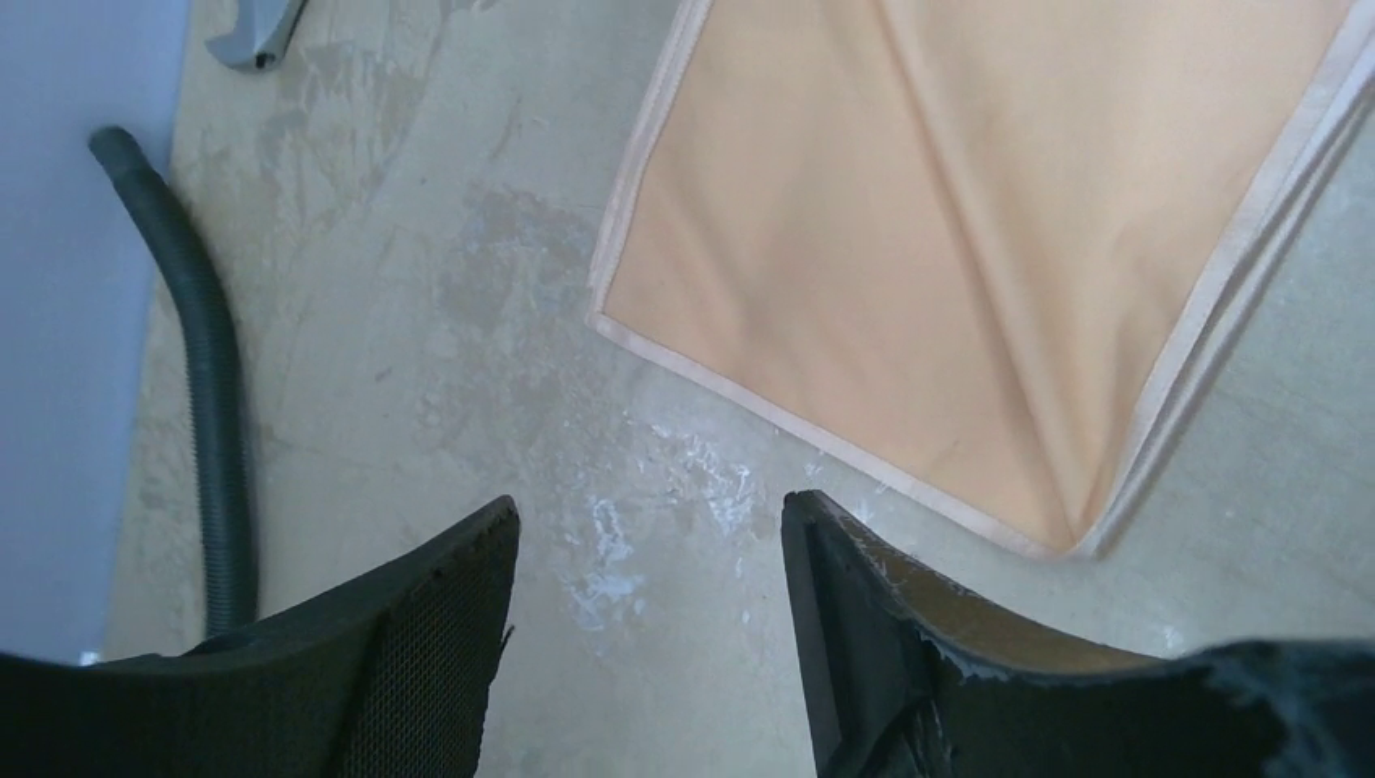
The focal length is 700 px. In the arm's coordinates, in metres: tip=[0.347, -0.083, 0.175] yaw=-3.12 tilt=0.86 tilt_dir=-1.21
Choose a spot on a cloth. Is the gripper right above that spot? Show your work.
Cloth: at (962, 198)
Going straight down, the gripper lands at: (815, 441)
Gap right in the picture ≈ 0.058 m
Gap up in the picture ≈ 0.098 m
Picture right, in the arm's axes = (cos(yaw), sin(yaw)) = (cos(-3.12), sin(-3.12)) = (-1.000, -0.022)
Picture up, in the arm's axes = (-sin(yaw), cos(yaw)) = (0.022, -1.000)
Move = gap right * picture right + gap up * picture up = 0.058 * (-1.000, -0.022) + 0.098 * (0.022, -1.000) = (-0.056, -0.099) m
Target = tip + move = (0.347, -0.083) + (-0.056, -0.099) = (0.291, -0.182) m
Length of the move = sqrt((-0.056)^2 + (-0.099)^2) = 0.114 m
Lined up (within 0.02 m)? 0.114 >= 0.02, so no
